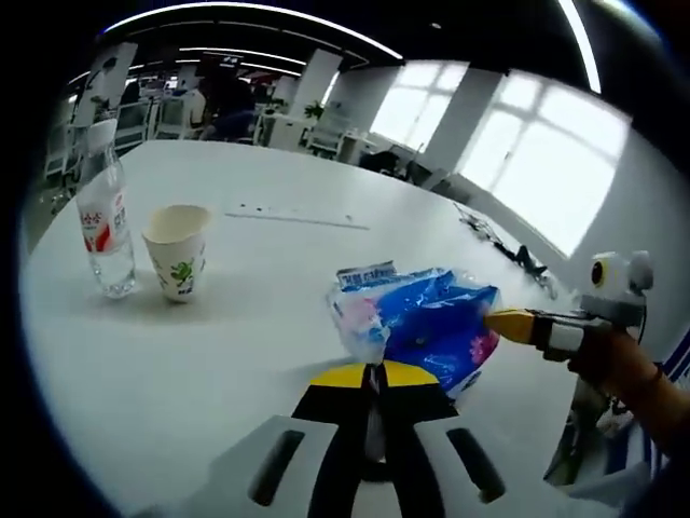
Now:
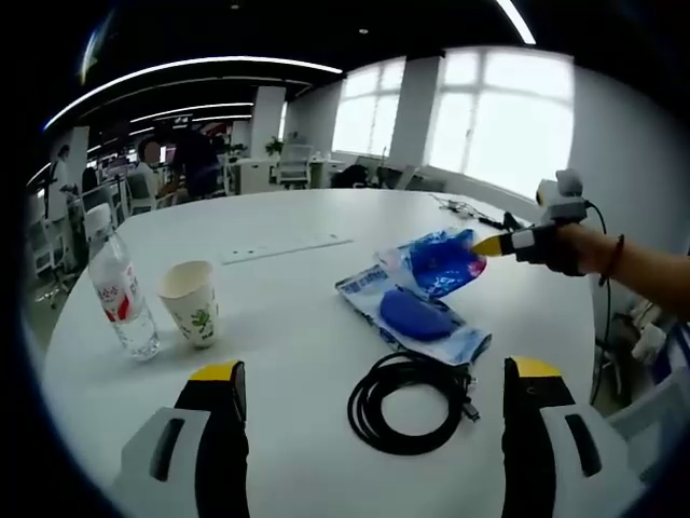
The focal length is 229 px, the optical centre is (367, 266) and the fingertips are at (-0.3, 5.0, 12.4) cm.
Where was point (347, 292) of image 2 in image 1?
[345, 287]
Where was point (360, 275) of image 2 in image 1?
[367, 269]
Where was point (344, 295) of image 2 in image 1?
[340, 290]
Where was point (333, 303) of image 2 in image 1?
[326, 293]
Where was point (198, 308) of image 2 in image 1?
[181, 260]
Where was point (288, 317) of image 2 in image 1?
[276, 293]
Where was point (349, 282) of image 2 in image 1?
[353, 273]
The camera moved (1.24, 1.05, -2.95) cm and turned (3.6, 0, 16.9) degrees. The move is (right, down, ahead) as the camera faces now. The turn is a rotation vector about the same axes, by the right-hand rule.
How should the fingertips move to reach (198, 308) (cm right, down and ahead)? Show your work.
Same point in image 1: (181, 260)
Lens distortion: too large to triangulate
Estimated depth ≈ 18.0 cm
Right of the camera ≈ -16.9 cm
Down from the camera ≈ 4.1 cm
From the fingertips = (right, down, depth) - fingertips = (-16.9, 4.1, 18.0) - (-0.3, 5.0, 12.4) = (-16.6, -0.9, 5.6) cm
Between the fingers? no
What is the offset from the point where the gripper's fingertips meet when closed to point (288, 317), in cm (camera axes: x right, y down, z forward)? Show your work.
Same point in image 1: (276, 293)
Lens distortion: small
With the camera's turn undone = (276, 293) rotated by (-3.6, 0, -16.9) degrees = (289, 333)
Disparity in y = 333 - 317 = 16 px
Pixels from centre = 333 - 266 = 67 px
Depth = (focal length * move down - pixels from centre * move ahead) / disparity = (229 * 1.05 - 67 * (-2.95)) / 16 = (240.45 - (-197.65)) / 16 = 438.1 / 16 = 27.4 cm
Right of the camera ≈ -10.1 cm
Down from the camera ≈ 6.5 cm
From the fingertips = (right, down, depth) - fingertips = (-10.1, 6.5, 27.4) - (-0.3, 5.0, 12.4) = (-9.8, 1.5, 15.0) cm
Between the fingers? no
